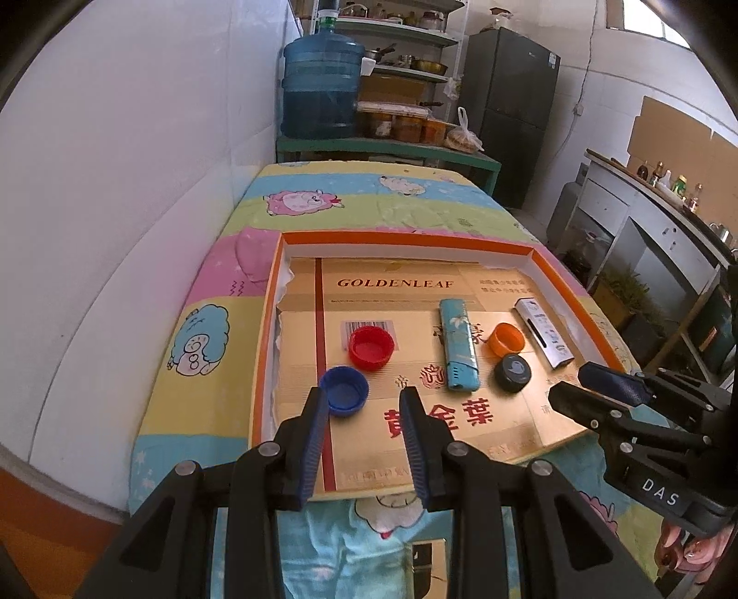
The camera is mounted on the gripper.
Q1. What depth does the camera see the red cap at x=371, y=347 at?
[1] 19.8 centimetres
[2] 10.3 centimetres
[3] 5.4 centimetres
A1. 1

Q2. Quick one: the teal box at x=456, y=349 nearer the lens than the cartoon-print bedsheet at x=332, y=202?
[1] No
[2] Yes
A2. 2

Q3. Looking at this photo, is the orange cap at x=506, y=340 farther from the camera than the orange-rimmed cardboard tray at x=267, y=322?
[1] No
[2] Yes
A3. 2

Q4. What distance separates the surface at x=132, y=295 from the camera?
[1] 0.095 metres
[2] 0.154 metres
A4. 2

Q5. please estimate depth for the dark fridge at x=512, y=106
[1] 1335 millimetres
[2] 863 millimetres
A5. 1

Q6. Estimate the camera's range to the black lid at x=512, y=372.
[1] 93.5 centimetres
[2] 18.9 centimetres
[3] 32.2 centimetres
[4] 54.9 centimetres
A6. 2

